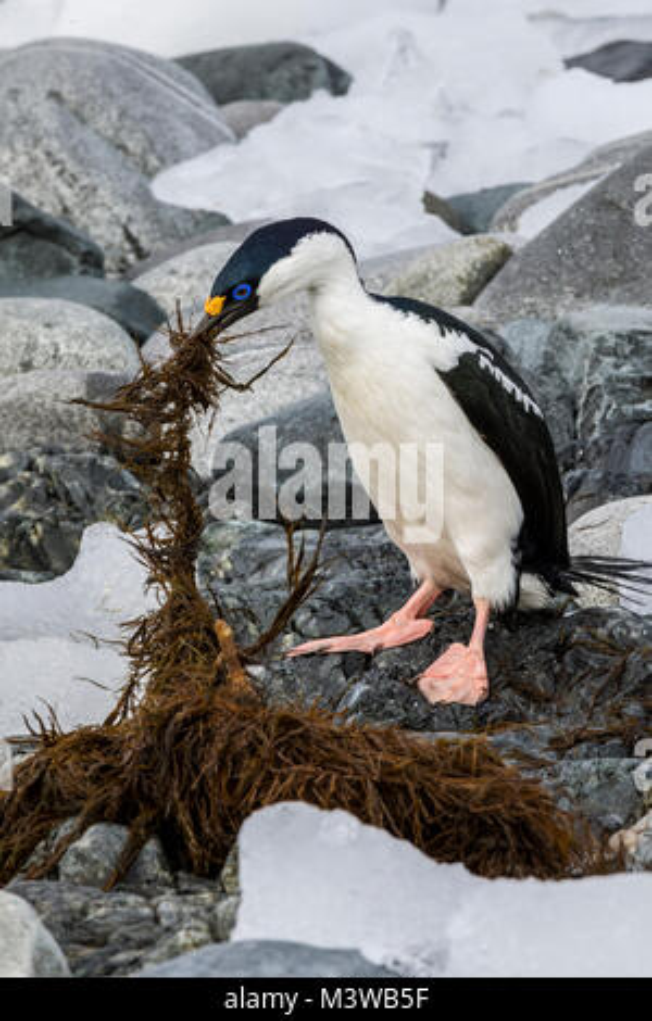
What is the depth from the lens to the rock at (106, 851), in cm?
343.3
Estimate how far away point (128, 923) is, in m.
3.11
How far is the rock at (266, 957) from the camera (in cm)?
272.7
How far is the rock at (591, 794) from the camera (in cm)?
403.5
